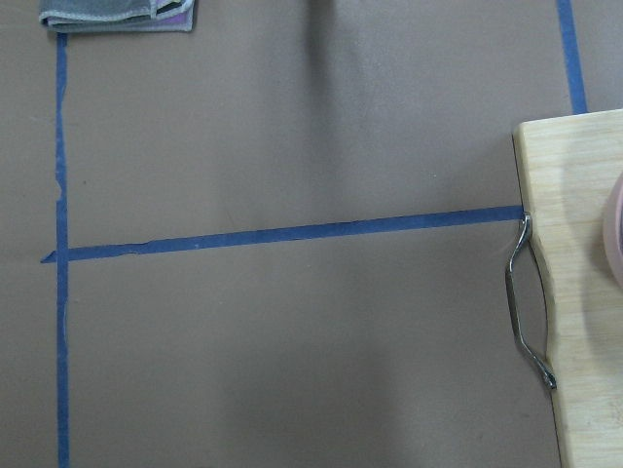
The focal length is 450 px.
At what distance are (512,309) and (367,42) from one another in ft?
0.739

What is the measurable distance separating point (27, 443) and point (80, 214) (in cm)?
18.4

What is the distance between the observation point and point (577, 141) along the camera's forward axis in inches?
11.99

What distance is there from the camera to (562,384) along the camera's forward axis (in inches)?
11.47

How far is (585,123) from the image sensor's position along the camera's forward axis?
0.305 m

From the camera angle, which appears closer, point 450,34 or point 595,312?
point 595,312

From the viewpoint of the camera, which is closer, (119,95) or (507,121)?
(507,121)

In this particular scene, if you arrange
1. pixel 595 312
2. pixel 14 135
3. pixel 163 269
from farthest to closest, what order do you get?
pixel 14 135, pixel 163 269, pixel 595 312

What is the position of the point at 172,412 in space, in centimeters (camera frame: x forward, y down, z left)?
(33.9, 13.6, 10.5)

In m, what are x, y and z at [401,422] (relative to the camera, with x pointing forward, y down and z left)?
(0.316, 0.133, -0.062)

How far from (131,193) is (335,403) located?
0.742 feet

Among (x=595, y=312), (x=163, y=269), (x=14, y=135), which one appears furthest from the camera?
(x=14, y=135)

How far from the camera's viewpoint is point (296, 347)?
1.088 ft

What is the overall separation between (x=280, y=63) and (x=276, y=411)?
26.6 centimetres

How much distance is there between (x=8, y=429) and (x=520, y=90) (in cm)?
47.2

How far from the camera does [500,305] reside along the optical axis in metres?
0.315

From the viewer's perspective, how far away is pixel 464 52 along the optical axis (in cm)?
33.7

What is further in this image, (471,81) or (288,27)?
(288,27)

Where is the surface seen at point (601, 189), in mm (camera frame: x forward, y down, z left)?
(299, -29, -192)

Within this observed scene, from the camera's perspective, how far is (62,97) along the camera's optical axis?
37.9 centimetres

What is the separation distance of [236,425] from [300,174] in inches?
7.60

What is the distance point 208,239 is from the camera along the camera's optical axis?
349 millimetres

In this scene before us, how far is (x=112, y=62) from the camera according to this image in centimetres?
37.7
